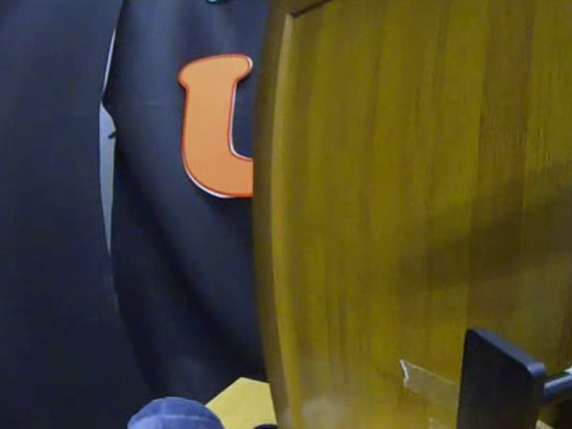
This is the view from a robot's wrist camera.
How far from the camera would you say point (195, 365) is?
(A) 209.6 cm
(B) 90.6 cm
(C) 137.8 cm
(B)
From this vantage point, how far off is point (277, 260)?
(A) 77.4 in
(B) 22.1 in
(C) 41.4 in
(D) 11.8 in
(D)
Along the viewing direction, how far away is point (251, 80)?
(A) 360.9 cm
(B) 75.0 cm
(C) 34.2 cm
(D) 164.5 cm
(B)
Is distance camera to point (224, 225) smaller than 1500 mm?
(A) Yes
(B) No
(A)
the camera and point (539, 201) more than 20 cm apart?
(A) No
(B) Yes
(A)
